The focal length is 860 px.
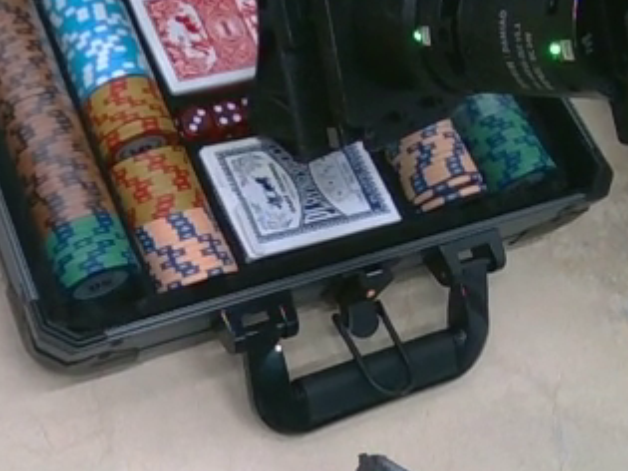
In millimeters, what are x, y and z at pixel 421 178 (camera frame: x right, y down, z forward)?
(53, -28, 466)

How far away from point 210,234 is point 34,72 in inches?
4.54

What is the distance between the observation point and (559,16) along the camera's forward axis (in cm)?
28.4

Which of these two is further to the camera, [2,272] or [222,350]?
[222,350]

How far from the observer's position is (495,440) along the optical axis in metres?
0.46

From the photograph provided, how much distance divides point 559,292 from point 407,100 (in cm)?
19.0

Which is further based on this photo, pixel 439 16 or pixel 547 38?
pixel 439 16

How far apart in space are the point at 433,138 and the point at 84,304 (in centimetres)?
20.4

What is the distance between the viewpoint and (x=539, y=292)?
0.51m

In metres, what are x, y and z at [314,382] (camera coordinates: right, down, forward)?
(-0.001, 0.069, 0.409)

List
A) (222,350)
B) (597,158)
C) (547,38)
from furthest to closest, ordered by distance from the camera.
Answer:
1. (597,158)
2. (222,350)
3. (547,38)

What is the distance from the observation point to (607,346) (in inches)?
20.11

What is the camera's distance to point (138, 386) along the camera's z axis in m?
0.40

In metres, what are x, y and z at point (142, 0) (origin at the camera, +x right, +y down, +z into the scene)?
(-0.094, -0.127, 0.470)

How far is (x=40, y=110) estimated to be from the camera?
0.39m

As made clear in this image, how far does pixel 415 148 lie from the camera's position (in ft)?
1.54

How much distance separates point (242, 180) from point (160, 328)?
104 mm

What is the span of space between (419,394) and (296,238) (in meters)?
0.10

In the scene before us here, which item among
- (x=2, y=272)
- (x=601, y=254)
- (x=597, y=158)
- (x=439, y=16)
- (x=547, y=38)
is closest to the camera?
(x=547, y=38)

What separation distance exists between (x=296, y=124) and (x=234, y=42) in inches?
4.55

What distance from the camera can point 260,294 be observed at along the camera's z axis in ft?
1.27

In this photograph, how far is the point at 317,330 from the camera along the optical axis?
17.14 inches
